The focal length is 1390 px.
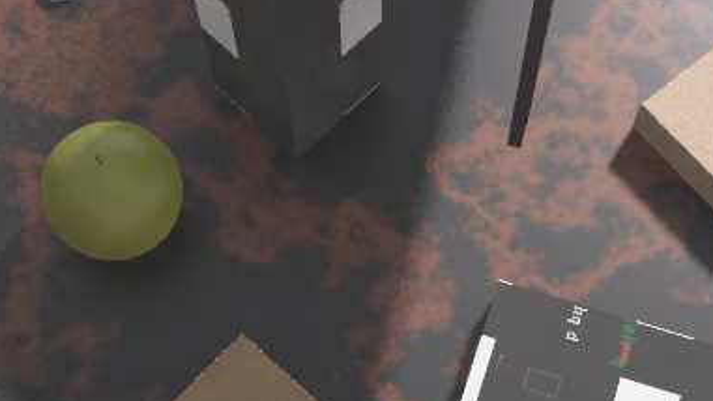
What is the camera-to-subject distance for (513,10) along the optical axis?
0.922 metres

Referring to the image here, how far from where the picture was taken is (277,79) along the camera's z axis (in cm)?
79.6

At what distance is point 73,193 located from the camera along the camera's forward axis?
79.6 centimetres

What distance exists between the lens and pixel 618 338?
80.2 cm

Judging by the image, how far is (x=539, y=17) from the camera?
0.641m
